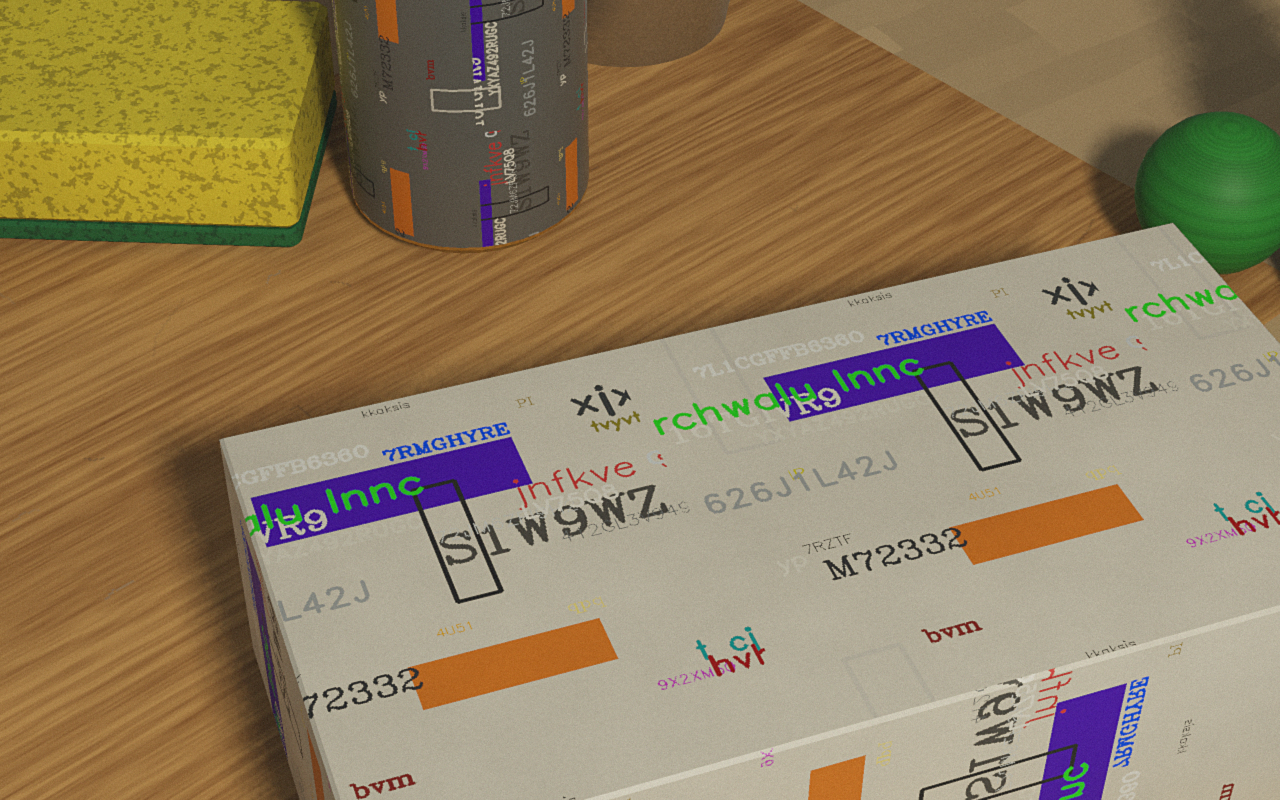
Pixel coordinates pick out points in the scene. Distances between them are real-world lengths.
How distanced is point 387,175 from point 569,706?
0.23m

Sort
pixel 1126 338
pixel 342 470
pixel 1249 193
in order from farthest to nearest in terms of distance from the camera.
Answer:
1. pixel 1249 193
2. pixel 1126 338
3. pixel 342 470

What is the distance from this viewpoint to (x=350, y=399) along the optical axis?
1.846ft

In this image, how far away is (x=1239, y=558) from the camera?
432mm

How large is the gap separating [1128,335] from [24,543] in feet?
0.84

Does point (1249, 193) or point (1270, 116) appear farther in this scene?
point (1270, 116)

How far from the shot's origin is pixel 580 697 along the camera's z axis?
40.5cm

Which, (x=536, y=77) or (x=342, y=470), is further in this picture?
(x=536, y=77)

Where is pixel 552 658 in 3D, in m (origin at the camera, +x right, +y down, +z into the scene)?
(-0.016, 0.047, 0.412)

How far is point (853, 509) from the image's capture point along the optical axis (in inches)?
17.40

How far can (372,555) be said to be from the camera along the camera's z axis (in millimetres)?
432

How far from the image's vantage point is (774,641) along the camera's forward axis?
41.6cm

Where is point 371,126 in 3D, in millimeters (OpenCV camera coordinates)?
(-70, -71, 586)

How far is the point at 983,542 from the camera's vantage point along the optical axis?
1.428 feet

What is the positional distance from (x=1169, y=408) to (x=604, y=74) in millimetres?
260

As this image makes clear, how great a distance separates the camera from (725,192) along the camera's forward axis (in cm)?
62.9

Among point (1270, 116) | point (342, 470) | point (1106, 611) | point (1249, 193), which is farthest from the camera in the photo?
point (1270, 116)

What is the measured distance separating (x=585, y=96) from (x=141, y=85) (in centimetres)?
11.9

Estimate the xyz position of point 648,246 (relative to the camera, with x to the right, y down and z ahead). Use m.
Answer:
(0.002, -0.042, 0.610)

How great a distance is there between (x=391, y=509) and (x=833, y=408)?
94 millimetres

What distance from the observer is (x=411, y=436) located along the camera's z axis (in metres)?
0.46

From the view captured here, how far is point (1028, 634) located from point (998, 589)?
0.01m
